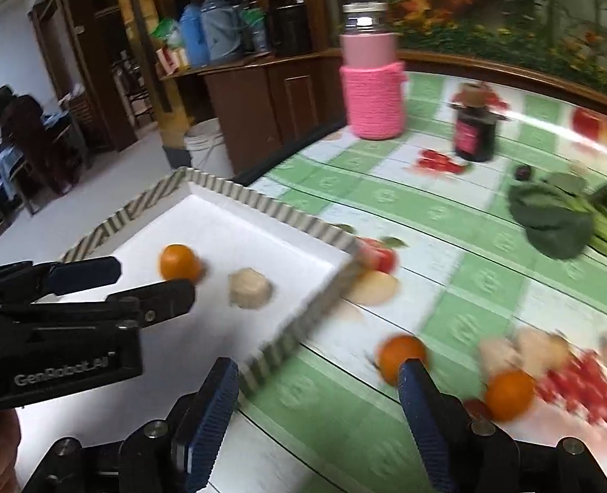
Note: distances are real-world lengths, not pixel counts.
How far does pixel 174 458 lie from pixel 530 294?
247 mm

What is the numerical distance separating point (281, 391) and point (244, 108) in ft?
4.926

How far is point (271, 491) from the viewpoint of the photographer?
14.0 centimetres

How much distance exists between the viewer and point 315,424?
0.550 ft

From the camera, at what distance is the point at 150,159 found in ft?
8.801

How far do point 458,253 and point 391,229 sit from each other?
6.3cm

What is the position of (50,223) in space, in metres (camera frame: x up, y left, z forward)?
(0.270, 2.245, 2.306)

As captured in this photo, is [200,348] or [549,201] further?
[549,201]

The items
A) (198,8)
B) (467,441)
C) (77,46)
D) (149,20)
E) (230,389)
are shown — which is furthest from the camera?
(77,46)

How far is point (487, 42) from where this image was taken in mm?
872

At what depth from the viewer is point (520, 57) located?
826 millimetres

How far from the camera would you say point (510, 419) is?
135mm

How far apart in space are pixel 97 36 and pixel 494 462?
4017 millimetres

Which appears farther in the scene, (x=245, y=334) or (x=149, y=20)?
(x=149, y=20)

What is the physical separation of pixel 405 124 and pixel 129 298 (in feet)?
1.463

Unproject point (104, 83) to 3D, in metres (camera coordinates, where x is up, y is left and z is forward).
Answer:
(1.804, 2.136, 2.787)

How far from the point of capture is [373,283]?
24.0 cm

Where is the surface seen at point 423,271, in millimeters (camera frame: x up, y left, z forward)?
(-18, -91, 240)

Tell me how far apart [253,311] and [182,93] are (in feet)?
6.532

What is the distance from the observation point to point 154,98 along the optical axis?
6.435 feet

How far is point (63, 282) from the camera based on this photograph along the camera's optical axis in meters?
0.161

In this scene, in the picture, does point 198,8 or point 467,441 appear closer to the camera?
point 467,441

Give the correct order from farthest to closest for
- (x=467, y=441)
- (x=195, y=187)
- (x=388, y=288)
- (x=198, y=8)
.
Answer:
1. (x=198, y=8)
2. (x=195, y=187)
3. (x=388, y=288)
4. (x=467, y=441)
